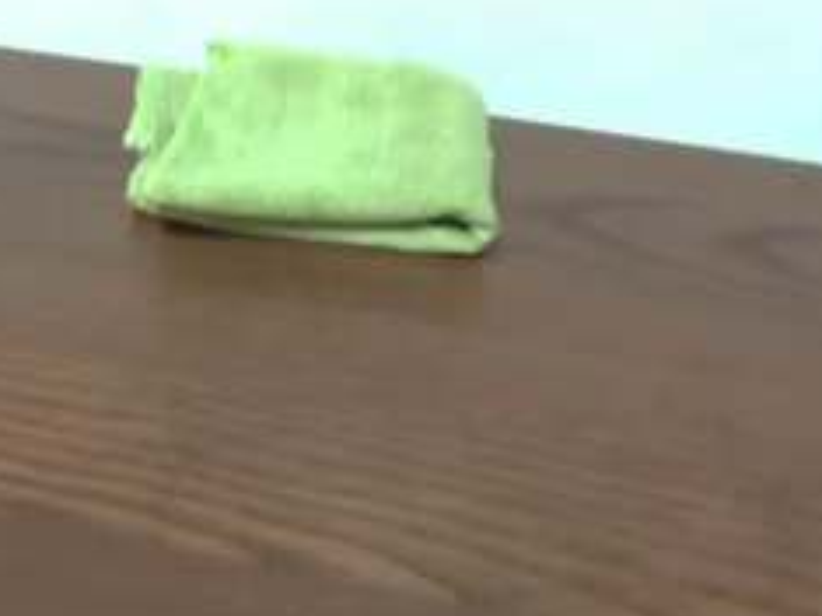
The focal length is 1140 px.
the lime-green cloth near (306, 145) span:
15.6 centimetres.
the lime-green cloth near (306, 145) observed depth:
47.3 centimetres.
